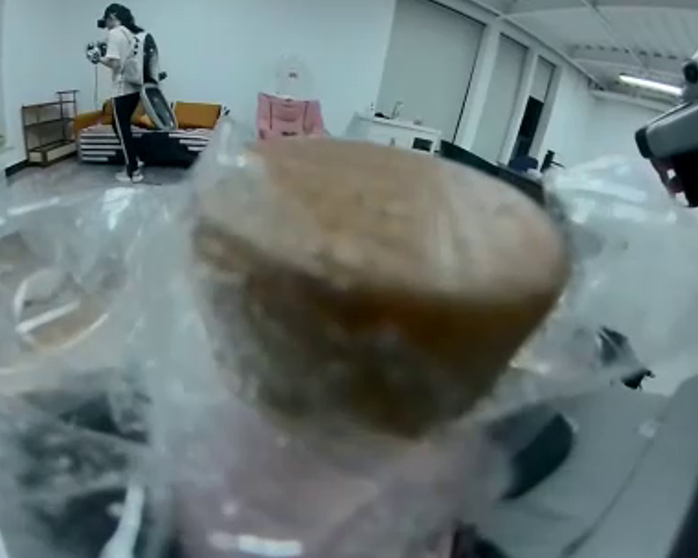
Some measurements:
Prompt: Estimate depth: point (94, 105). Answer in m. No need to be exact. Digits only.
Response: 2.05

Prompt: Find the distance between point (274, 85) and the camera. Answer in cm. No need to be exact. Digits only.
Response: 269

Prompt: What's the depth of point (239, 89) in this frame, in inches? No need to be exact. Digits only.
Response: 102

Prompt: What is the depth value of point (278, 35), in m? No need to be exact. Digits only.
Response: 2.36

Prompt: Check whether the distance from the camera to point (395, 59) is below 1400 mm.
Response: No

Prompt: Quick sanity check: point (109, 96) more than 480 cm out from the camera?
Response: No

